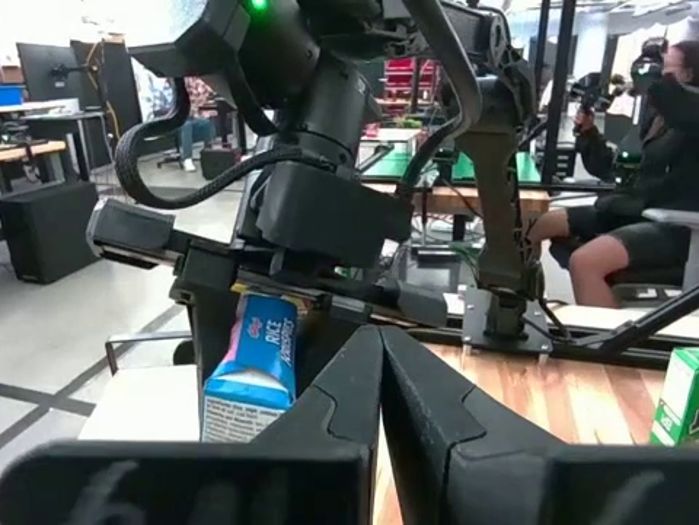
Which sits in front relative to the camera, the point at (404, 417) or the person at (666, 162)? point at (404, 417)
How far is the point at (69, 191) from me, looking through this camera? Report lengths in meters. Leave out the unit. 3.19
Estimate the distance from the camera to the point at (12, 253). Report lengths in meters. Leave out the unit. 3.11
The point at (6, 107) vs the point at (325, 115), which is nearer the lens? point at (325, 115)
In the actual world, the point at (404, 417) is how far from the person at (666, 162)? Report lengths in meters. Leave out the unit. 1.91
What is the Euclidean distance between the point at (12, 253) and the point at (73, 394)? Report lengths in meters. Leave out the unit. 1.66
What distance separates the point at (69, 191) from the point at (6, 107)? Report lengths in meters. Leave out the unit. 1.27
